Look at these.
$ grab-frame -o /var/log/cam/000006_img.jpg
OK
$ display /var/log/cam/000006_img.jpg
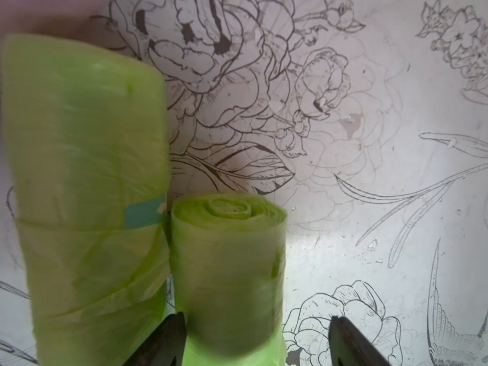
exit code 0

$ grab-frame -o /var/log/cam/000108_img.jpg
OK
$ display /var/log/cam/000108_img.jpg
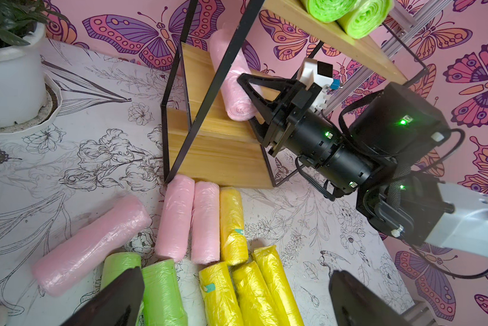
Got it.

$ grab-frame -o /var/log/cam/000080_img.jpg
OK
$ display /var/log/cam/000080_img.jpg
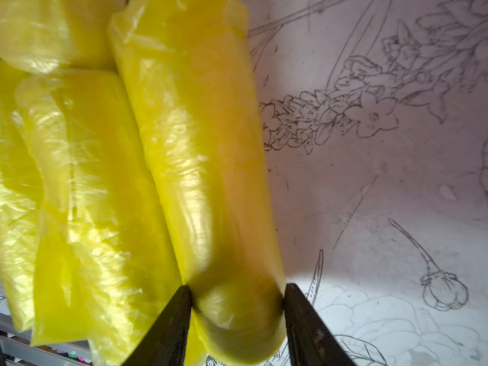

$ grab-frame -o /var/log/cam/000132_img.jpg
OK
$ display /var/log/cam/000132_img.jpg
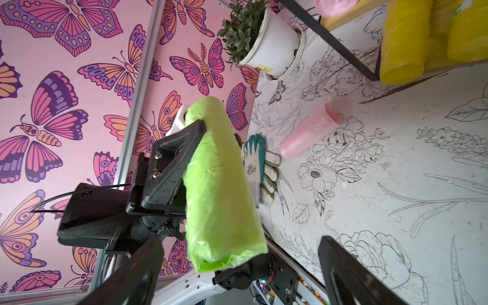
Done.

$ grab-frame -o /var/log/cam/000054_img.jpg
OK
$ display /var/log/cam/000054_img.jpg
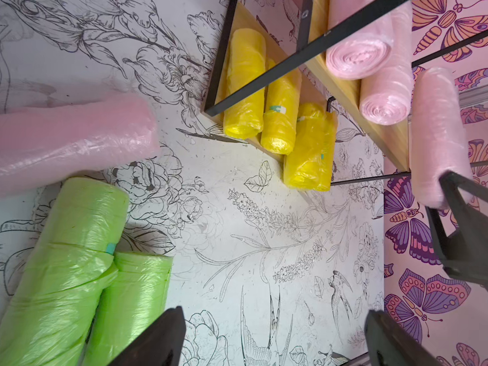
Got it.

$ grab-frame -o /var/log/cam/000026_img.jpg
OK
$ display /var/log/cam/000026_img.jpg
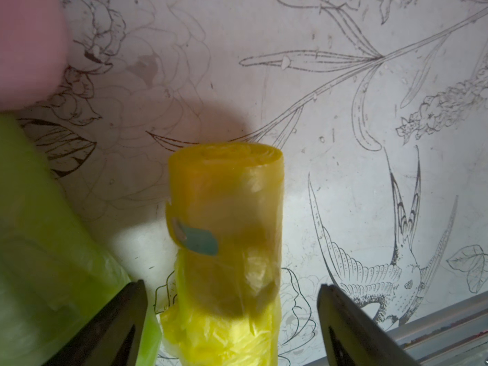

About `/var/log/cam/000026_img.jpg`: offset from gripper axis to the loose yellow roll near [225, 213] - Left: 0.3 cm, up: 3.5 cm
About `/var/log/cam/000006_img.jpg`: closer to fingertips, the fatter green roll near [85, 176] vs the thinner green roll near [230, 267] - The thinner green roll
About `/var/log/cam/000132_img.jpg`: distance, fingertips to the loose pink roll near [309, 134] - 32.2 cm
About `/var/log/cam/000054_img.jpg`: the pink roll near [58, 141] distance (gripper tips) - 20.1 cm
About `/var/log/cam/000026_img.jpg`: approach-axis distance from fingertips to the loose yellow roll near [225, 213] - 0.7 cm
